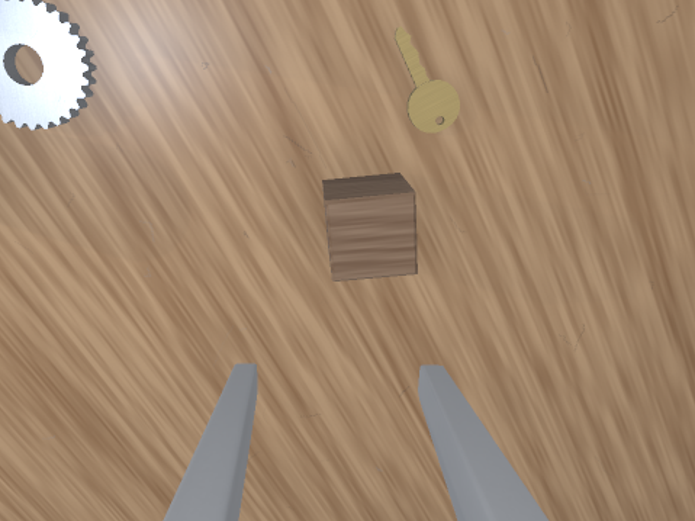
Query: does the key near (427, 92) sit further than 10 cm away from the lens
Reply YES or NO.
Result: YES
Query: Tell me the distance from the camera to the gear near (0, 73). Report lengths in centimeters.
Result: 18
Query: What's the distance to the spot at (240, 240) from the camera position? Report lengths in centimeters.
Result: 23
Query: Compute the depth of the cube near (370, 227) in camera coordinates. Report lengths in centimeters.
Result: 19
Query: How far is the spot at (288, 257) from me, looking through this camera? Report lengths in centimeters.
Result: 24
